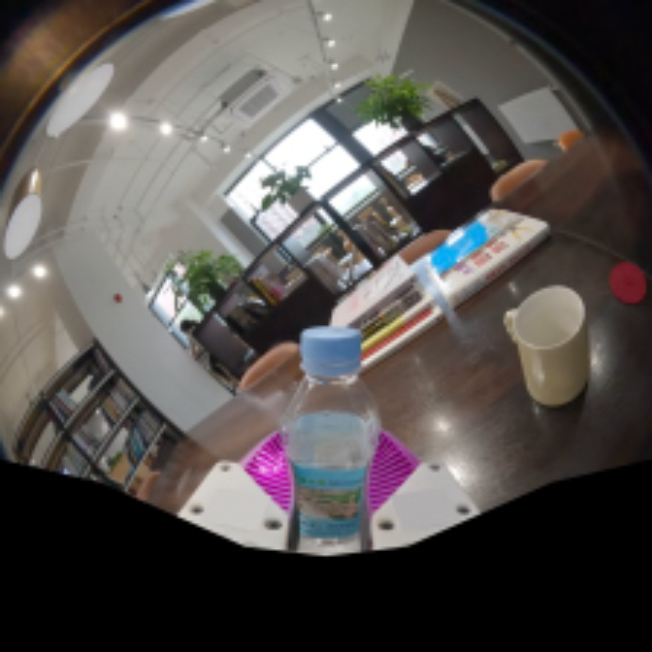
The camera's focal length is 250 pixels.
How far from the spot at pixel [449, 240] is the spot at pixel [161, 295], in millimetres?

Roughly 7235 mm.

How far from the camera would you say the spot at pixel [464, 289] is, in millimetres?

Roughly 408 mm.

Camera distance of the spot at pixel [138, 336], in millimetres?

Roughly 2379 mm.

